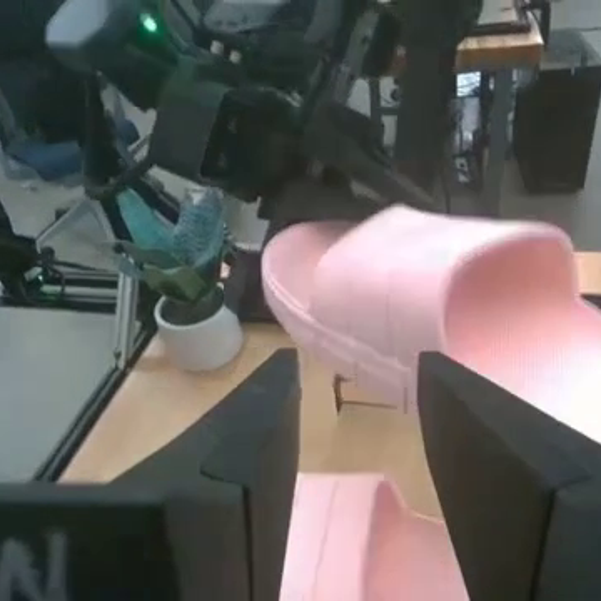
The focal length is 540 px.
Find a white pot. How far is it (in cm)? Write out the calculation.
Location: (201, 344)
Endpoints: (159, 332), (243, 343)
Size in the image = √((243 − 159)² + (343 − 332)²) = 85 px
Actual size ≈ 10.7 cm
Depth = focal length × actual size ÷ size in the image = 540 × 10.7 ÷ 85 = 68.0 cm
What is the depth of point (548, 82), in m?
2.389
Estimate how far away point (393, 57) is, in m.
0.299
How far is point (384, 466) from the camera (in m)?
0.546
